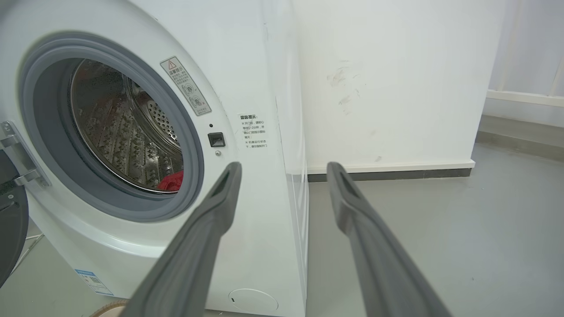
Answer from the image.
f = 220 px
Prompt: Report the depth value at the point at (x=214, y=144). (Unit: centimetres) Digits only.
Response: 32.9

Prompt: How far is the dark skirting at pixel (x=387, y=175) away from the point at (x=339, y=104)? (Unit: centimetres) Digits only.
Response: 38.1

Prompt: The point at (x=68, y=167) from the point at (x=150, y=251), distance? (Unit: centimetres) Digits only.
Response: 23.9

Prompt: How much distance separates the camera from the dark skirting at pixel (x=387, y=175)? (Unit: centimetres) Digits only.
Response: 94.5

